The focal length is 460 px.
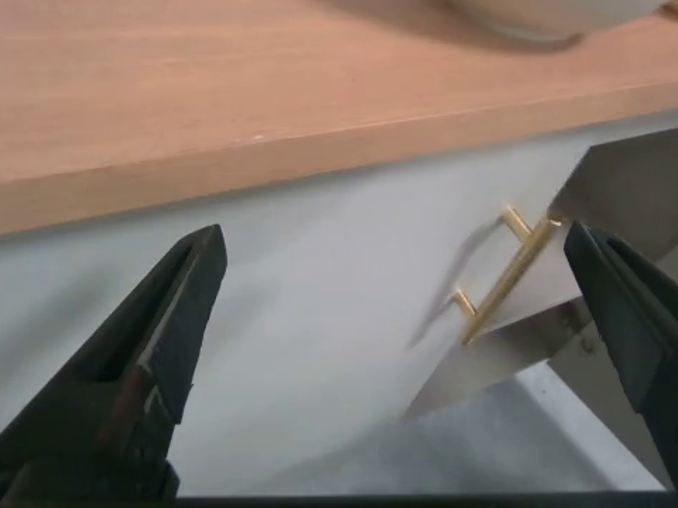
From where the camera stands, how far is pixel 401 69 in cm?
15.5

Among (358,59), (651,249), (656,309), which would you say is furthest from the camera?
(651,249)

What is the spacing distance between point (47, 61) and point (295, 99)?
6.6cm

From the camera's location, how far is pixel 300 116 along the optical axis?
5.05 inches

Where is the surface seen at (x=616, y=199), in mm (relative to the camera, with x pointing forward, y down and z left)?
(647, -79, -405)

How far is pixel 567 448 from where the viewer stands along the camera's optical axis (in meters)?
0.87

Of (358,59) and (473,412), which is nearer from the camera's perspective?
(358,59)

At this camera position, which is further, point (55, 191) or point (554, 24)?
point (554, 24)

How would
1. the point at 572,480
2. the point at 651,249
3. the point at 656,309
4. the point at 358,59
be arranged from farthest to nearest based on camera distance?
the point at 572,480
the point at 651,249
the point at 358,59
the point at 656,309

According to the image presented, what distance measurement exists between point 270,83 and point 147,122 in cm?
3.8

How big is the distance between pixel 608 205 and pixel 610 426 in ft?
1.32

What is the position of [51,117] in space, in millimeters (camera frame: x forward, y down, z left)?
(111, -32, 67)

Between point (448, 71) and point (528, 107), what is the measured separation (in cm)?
3.2

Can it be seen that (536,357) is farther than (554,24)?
Yes

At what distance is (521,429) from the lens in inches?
34.54

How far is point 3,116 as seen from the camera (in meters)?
0.11

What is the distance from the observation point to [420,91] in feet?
0.48

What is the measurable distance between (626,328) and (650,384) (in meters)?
0.01

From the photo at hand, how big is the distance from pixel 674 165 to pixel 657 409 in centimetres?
61.9

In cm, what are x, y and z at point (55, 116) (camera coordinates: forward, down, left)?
(11.1, -3.2, 6.6)

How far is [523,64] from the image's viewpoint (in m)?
0.17

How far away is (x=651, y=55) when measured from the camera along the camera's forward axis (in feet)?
0.67

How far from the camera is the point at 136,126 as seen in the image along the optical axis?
0.11 meters
